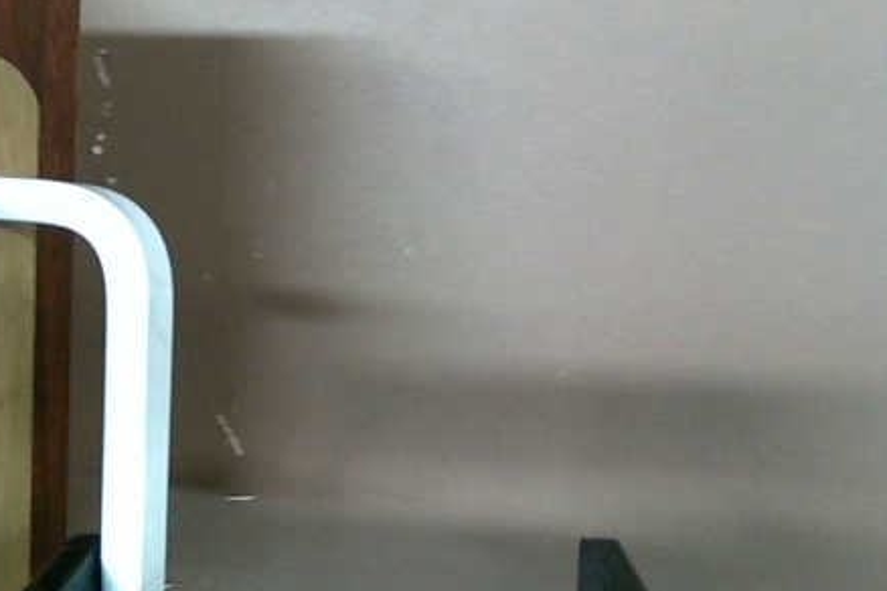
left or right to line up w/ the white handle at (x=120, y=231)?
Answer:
Left for the white handle at (x=120, y=231).
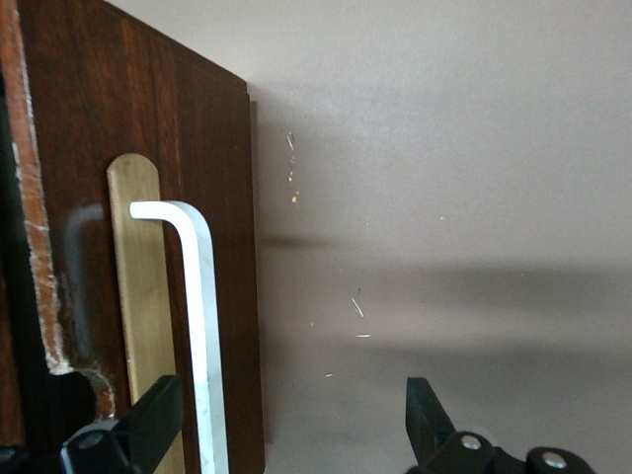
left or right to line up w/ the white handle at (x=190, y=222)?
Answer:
Left for the white handle at (x=190, y=222).
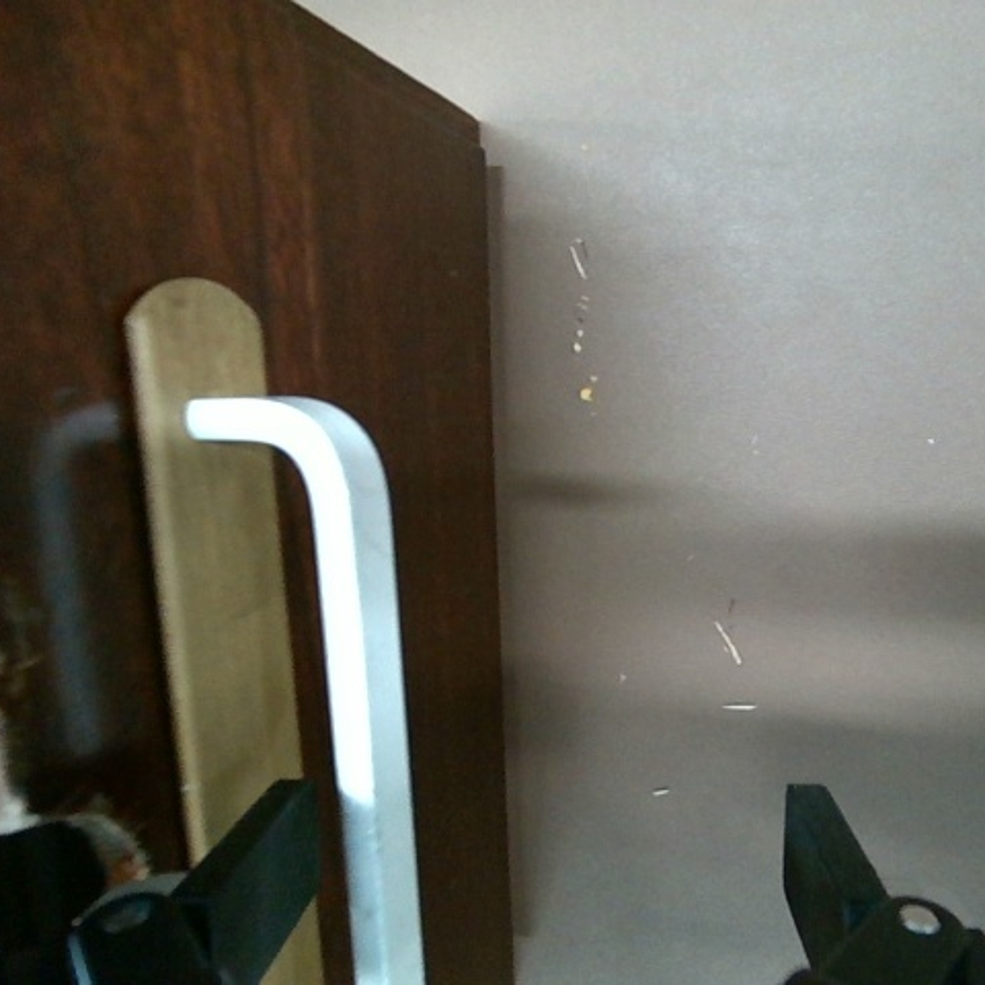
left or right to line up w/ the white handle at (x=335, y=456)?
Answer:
Left for the white handle at (x=335, y=456).
